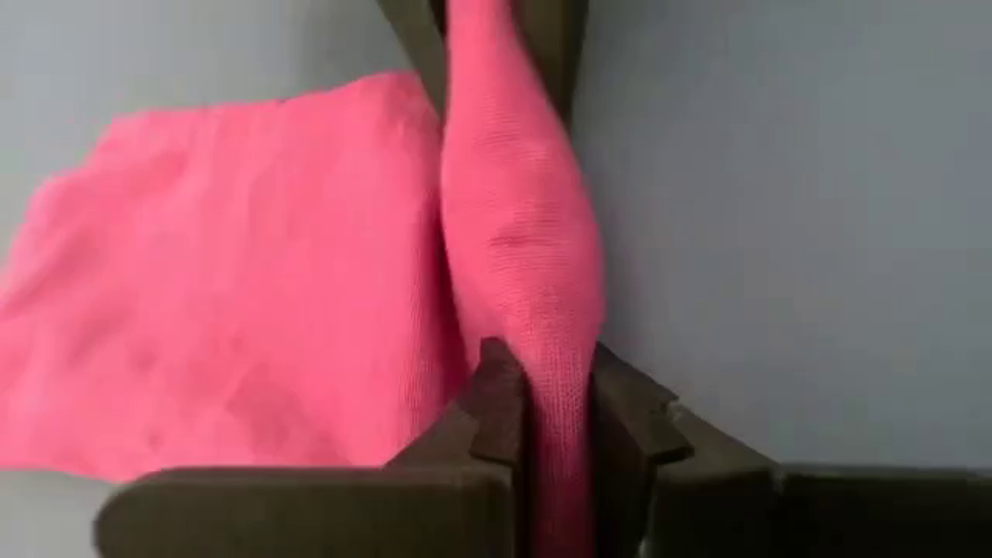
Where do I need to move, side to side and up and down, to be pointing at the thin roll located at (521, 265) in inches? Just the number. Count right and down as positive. (-0.2, -1.0)
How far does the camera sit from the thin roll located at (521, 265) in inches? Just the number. 3.8
